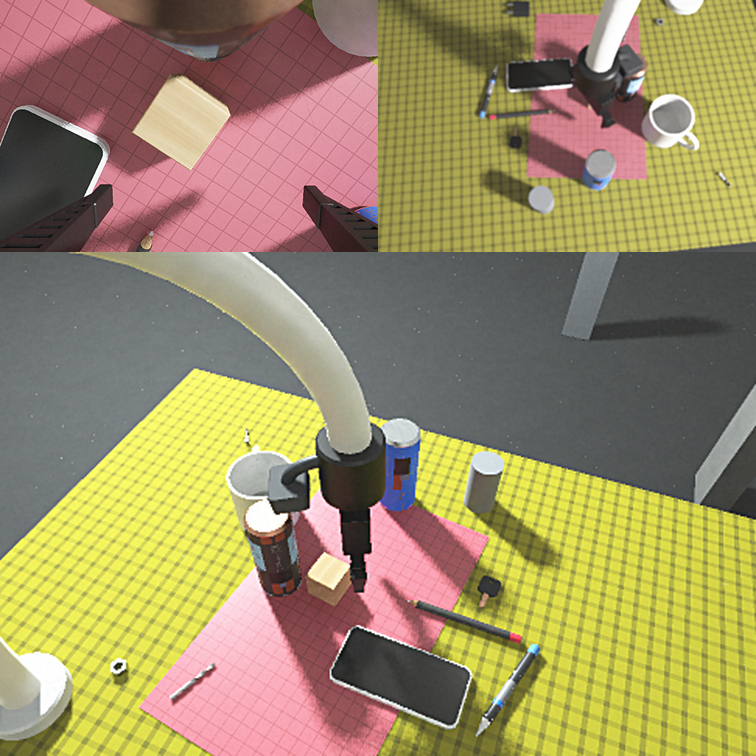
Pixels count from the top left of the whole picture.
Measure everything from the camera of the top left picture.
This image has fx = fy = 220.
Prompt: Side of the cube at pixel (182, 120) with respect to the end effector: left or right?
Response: Left

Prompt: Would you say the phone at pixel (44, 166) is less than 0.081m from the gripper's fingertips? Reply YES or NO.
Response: NO

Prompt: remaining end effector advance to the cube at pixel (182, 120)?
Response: 11mm

